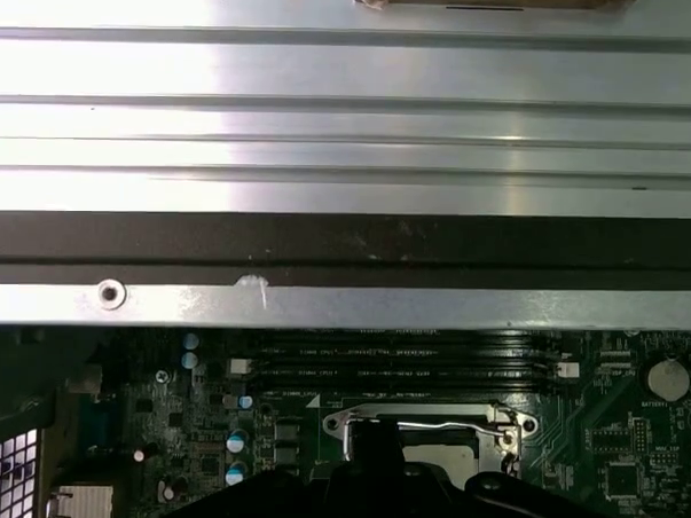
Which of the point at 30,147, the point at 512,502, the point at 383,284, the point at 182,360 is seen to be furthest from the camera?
the point at 30,147

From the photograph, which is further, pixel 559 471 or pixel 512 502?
pixel 559 471

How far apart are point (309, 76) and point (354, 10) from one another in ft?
0.152

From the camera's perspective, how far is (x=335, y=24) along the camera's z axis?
0.841 feet

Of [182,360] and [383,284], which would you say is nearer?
[383,284]

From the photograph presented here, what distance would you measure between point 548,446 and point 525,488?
0.427 feet

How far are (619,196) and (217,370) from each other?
0.772ft

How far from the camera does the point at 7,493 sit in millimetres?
163

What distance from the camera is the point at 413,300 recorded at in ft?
0.239

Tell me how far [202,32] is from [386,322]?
24.5cm

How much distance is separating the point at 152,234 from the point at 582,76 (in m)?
0.266

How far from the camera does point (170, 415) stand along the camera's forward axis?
215 millimetres

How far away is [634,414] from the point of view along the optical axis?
21.8 centimetres

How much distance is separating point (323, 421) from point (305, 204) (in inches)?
4.46

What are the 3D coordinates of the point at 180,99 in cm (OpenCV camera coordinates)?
(-9.2, -8.9, 25.3)

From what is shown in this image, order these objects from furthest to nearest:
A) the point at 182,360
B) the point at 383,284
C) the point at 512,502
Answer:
1. the point at 182,360
2. the point at 512,502
3. the point at 383,284

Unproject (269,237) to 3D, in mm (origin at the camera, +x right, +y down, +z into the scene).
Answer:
(-12, -3, 73)

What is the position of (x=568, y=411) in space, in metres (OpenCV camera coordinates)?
(0.108, 0.074, 0.218)

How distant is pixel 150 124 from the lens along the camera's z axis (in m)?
0.251

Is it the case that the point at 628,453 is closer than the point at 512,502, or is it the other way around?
the point at 512,502

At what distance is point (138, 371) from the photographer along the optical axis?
0.218 m

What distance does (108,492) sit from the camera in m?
0.185

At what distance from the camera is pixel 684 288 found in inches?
2.87
